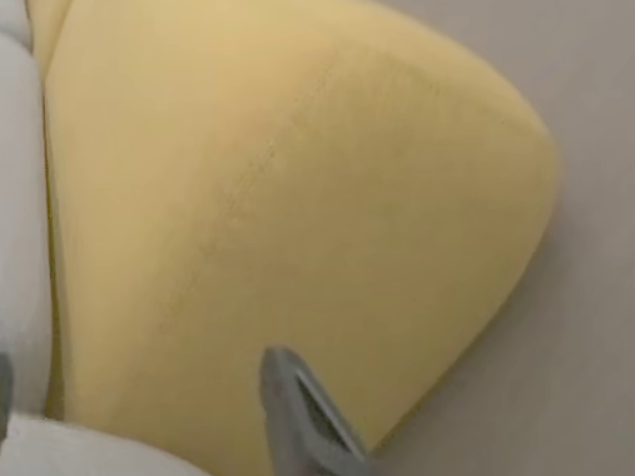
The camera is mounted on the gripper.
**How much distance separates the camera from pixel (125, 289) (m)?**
0.521 meters

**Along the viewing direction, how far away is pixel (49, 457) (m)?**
0.353 meters

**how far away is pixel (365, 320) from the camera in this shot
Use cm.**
52.6 centimeters

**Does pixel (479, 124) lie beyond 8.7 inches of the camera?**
yes

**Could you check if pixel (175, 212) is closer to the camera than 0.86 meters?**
yes

